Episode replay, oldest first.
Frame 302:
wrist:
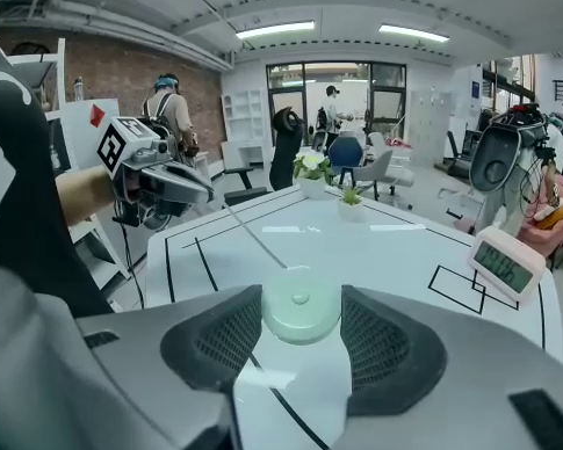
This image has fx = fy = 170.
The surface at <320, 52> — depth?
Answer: 2.77 m
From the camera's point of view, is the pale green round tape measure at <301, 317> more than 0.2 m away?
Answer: No
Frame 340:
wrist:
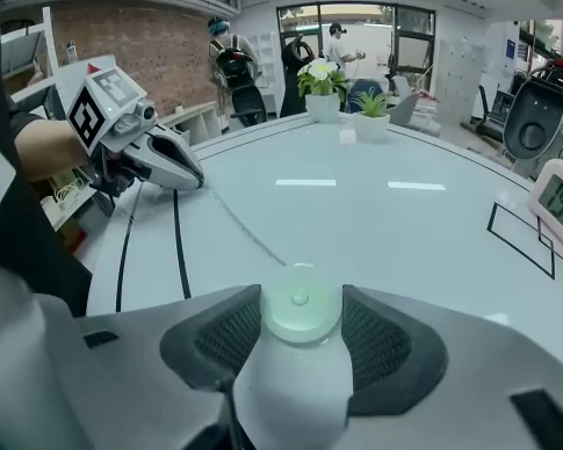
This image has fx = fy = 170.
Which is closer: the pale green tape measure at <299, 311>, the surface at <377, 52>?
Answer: The pale green tape measure at <299, 311>
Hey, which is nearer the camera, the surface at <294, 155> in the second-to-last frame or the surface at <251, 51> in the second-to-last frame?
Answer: The surface at <294, 155> in the second-to-last frame
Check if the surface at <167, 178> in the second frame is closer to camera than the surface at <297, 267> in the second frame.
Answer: No
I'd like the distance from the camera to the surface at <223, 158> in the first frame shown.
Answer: 3.93 m
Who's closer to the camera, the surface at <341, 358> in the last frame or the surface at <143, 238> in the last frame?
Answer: The surface at <341, 358> in the last frame
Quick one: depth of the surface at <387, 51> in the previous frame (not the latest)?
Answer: 2.41 m
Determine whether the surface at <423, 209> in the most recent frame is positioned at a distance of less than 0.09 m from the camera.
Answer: No
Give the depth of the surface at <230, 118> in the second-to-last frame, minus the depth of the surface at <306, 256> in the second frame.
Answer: 3.54 m
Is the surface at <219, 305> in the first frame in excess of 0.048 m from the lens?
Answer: Yes
